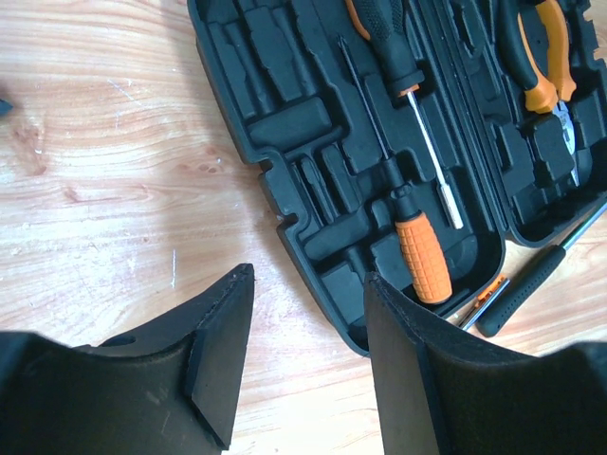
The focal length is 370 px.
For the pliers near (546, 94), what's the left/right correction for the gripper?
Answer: 0.180 m to the right.
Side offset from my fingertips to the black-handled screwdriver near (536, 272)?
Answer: 0.190 m to the right.
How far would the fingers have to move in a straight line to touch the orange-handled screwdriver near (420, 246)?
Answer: 0.117 m.
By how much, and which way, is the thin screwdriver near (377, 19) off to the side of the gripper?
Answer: 0.039 m to the right.
